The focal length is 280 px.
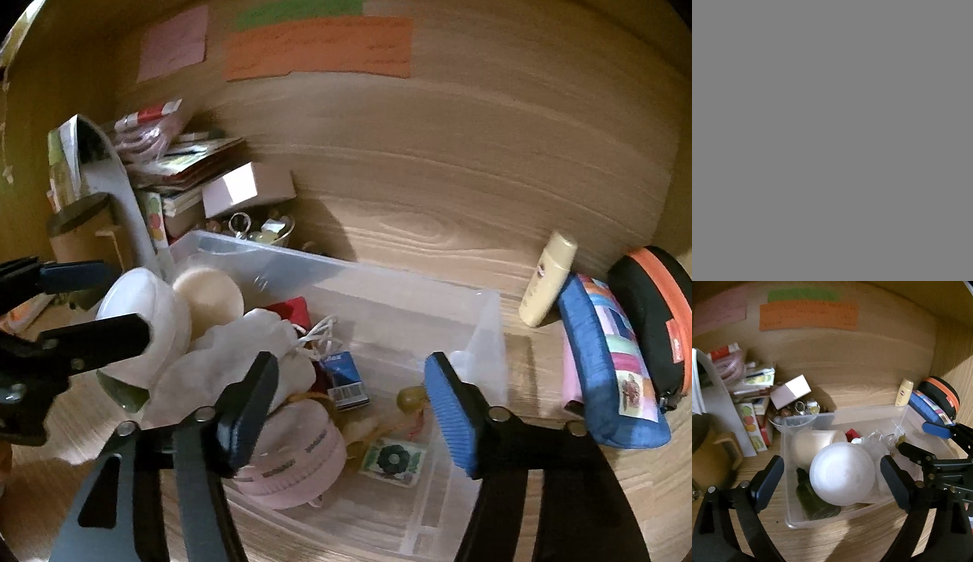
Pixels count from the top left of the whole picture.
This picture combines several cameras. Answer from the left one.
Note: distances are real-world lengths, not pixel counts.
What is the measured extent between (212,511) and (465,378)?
178mm

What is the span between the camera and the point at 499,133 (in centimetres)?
20.8

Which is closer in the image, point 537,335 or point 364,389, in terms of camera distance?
point 364,389

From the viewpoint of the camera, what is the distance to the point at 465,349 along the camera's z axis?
196 millimetres

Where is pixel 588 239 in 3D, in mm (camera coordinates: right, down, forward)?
(260, -47, 222)

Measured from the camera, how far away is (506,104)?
0.190 metres

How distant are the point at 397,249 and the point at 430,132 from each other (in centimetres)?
13.2

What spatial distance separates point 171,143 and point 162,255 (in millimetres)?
135

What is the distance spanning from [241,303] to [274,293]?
52 millimetres

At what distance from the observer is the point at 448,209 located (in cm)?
26.7

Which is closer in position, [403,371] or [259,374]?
[259,374]

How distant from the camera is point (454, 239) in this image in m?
0.283

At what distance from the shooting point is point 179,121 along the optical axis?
0.770 feet

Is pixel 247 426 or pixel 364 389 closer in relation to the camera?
pixel 247 426

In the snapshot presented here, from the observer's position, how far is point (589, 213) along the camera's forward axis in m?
0.208

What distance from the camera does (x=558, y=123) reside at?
0.179m

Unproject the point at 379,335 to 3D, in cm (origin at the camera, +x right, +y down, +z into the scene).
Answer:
(2.6, 4.3, 22.1)
